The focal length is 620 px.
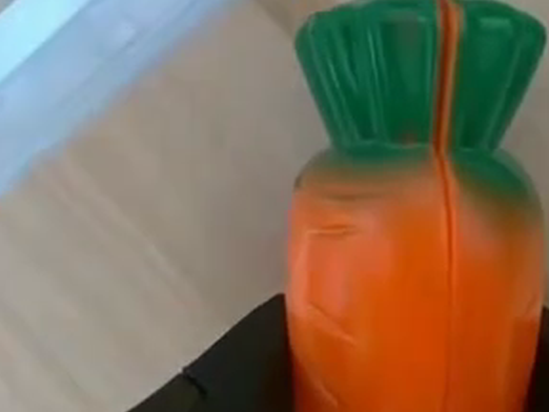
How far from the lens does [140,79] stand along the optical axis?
124mm

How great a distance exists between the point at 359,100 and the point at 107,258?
69 millimetres

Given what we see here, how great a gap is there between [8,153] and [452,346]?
9.8 cm

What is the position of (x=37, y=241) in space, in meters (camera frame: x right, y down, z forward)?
(-0.049, 0.007, 0.135)

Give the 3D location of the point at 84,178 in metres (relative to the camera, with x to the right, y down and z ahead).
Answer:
(-0.037, -0.005, 0.130)

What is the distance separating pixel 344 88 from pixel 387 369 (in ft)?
0.129

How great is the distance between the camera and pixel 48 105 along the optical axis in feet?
0.425

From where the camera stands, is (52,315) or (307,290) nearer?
(307,290)

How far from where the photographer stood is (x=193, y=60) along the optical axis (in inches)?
4.74

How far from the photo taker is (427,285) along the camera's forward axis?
3.12 inches

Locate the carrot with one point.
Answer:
(414, 275)

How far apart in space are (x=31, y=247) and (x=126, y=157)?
0.030m

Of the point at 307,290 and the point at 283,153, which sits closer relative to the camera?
the point at 307,290

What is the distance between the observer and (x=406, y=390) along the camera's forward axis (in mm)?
82

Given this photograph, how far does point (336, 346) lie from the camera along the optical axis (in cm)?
8.4

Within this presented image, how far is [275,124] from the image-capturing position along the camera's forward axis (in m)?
0.118

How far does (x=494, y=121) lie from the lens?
8.2cm

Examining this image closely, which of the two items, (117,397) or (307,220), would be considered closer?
(307,220)
